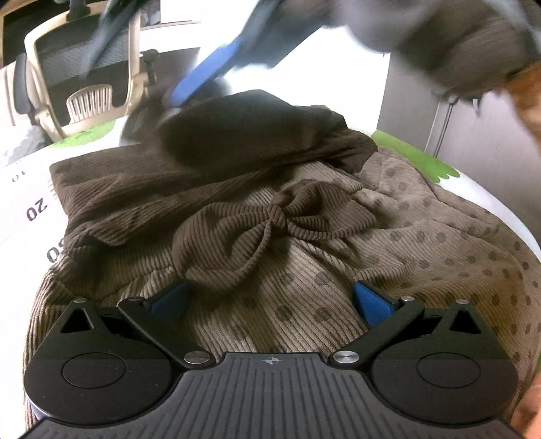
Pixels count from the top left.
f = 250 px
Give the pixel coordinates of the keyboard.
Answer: Not in frame
Need depth of the bow at column 271, row 223 from the camera. (Unit: meters) Round it. Number only.
Answer: 0.16
At which pixel can you see the brown corduroy garment, and how far away, in meters?
Answer: column 304, row 270, 0.14 metres
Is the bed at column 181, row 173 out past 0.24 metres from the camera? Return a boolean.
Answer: Not in the image
Let me know the depth of the spot at pixel column 393, row 327. (Unit: meters) Round it. Number only.
Answer: 0.08
